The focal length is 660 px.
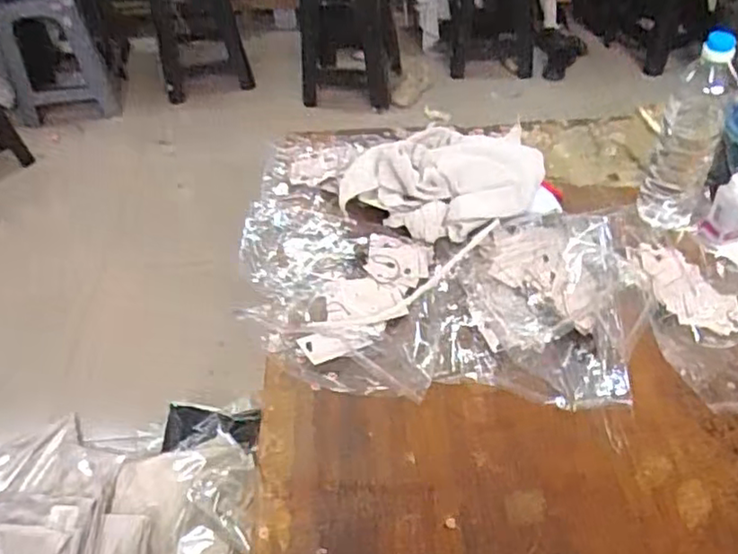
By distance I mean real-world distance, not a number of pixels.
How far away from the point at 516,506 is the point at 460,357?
179 mm

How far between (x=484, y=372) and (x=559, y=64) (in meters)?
2.090

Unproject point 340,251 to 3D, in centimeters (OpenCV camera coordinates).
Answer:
(-3.8, -3.4, 90.2)

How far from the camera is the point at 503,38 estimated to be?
248.7 cm

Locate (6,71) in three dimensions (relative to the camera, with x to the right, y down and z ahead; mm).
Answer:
(-1226, -696, 2323)

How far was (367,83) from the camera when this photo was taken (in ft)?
7.950

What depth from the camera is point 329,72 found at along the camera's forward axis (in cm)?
246.5

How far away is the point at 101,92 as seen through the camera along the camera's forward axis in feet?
8.561

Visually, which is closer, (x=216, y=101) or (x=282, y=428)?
(x=282, y=428)

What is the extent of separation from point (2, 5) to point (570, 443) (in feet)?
7.415

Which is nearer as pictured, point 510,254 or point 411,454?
point 411,454

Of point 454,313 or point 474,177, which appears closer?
point 454,313

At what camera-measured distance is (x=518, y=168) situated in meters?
0.950

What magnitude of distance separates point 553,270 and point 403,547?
401 millimetres

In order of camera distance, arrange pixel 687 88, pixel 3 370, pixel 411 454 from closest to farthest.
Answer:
pixel 411 454 < pixel 687 88 < pixel 3 370

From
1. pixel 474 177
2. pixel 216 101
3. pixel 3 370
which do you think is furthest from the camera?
pixel 216 101

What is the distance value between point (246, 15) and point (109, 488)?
1.867 m

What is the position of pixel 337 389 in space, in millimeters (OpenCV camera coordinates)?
(-36, 128, 745)

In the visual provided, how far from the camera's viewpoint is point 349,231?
92.4cm

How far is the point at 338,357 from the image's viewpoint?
0.773m

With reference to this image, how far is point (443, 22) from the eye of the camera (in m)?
2.532

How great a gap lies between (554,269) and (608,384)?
175 millimetres

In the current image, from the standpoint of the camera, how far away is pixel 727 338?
765 millimetres
